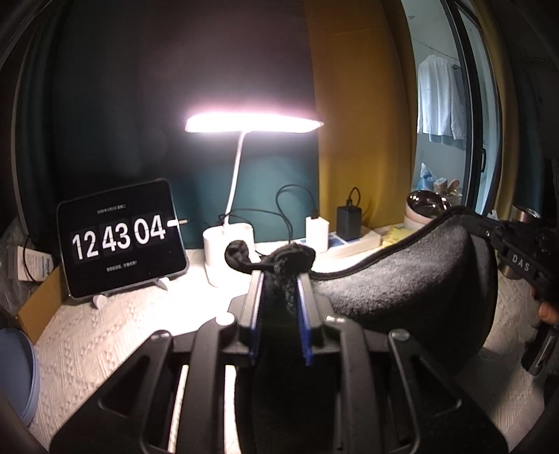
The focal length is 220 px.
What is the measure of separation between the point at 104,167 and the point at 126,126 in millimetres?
93

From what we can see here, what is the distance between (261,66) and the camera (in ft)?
1.01

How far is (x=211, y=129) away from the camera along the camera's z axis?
0.685 ft

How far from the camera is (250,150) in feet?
1.21

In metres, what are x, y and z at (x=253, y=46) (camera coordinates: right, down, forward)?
(-0.043, -0.327, 0.286)

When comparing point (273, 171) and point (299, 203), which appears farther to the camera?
point (299, 203)

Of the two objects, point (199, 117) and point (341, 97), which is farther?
point (341, 97)

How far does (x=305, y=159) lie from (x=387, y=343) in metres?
0.39

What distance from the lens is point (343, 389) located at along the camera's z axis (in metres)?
0.04

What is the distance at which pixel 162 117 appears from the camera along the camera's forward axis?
12.56 inches

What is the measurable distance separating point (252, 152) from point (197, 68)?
7.75 inches

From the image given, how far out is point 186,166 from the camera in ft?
1.22

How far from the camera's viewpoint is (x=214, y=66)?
0.29 m

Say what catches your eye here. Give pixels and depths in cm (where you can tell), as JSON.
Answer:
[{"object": "lit desk lamp", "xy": [234, 181], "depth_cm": 35.1}, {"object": "clock tablet", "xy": [121, 238], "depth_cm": 30.4}, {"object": "blue plate", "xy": [16, 374]}, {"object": "towel", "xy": [402, 290], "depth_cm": 12.0}]

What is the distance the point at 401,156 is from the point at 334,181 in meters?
0.18

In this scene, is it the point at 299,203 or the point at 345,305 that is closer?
the point at 345,305

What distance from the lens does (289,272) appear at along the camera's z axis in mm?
124

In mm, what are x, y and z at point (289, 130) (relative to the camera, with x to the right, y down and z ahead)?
(16, -127, 264)
